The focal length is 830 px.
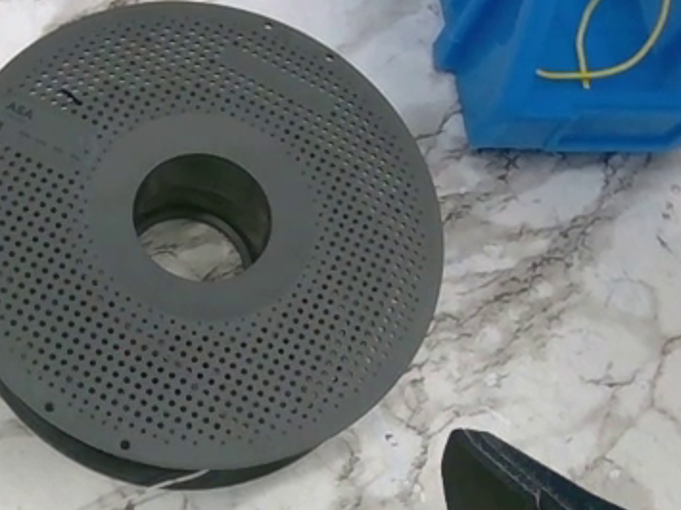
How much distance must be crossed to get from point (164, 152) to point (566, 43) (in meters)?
0.27

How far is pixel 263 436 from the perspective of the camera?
299 millimetres

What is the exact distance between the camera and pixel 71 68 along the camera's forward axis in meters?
0.33

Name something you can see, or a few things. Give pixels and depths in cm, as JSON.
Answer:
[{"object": "blue bin", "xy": [653, 10], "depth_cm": 51.4}]

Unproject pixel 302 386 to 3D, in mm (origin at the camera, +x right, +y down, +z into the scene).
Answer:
(-15, 50, 310)

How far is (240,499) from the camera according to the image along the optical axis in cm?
35.1

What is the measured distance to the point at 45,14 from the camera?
1.368ft

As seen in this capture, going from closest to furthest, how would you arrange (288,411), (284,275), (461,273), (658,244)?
(288,411)
(284,275)
(461,273)
(658,244)

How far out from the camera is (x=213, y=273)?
0.39m

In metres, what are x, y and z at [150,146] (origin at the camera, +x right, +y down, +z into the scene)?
(-0.076, -0.043, 0.331)

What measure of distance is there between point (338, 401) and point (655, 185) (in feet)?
0.84

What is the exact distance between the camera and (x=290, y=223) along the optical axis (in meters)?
0.34

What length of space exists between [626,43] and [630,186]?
90 mm

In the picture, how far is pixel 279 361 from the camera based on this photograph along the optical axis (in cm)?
31.1

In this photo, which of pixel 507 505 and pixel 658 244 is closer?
pixel 507 505

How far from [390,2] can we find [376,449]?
0.815 feet

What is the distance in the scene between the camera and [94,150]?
323 millimetres

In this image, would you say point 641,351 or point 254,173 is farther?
point 641,351
